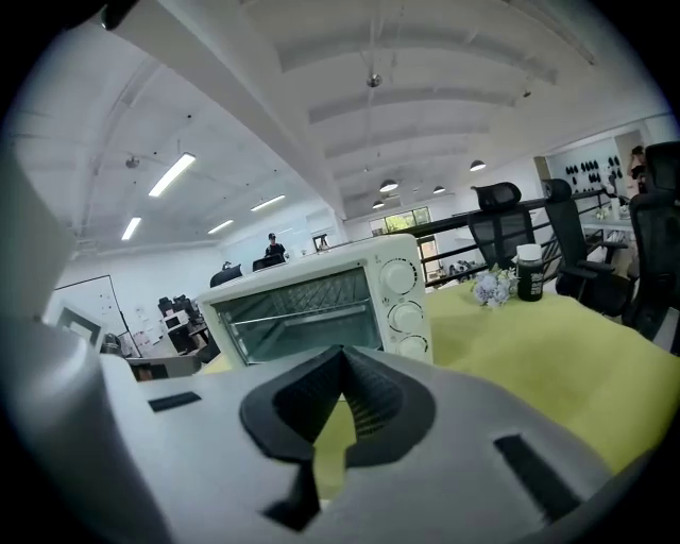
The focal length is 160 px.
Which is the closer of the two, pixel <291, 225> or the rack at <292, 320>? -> The rack at <292, 320>, by the look of it.
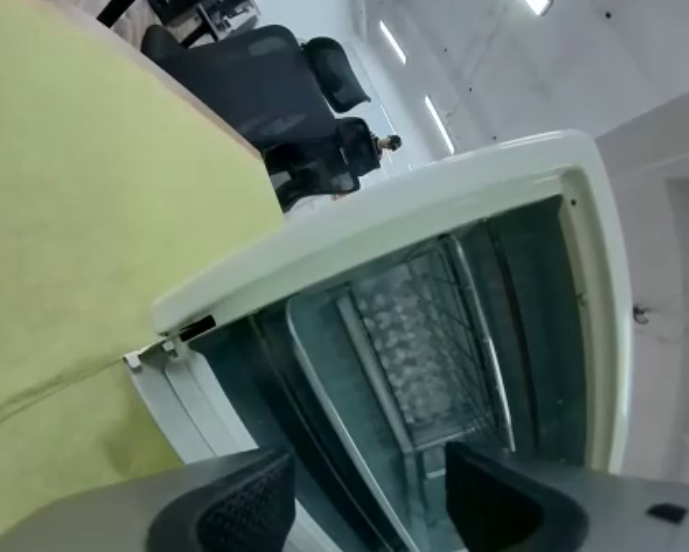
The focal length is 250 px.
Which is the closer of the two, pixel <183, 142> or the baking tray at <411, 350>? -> Pixel <183, 142>, by the look of it.
